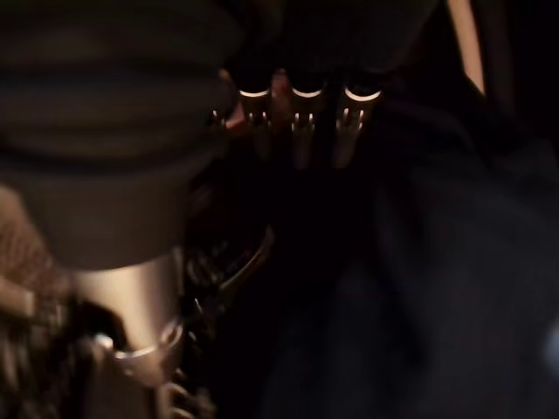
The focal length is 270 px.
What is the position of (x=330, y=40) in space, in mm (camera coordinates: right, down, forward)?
(17, -47, 72)

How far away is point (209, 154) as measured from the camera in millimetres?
85

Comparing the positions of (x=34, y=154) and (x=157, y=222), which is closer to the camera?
(x=34, y=154)

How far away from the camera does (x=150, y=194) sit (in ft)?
0.230

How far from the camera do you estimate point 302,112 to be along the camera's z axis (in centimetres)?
12.8

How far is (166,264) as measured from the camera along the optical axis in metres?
0.097

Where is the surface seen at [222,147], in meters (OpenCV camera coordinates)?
(-0.014, -0.024, 0.088)

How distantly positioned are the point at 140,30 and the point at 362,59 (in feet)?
0.186

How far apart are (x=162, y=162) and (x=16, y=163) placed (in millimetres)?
29

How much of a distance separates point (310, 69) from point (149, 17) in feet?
0.143

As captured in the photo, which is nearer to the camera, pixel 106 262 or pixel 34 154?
pixel 34 154

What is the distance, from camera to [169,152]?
7.5 cm

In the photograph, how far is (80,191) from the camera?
0.062 meters

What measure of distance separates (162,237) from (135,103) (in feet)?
0.123

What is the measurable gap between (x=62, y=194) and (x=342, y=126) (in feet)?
0.374

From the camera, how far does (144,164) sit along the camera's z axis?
0.068 metres

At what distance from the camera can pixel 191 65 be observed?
6.8 centimetres

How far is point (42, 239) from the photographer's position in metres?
0.076

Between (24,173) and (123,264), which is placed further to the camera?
(123,264)

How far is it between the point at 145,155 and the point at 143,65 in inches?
0.79

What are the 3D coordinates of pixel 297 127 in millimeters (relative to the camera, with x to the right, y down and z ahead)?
(16, -47, 136)
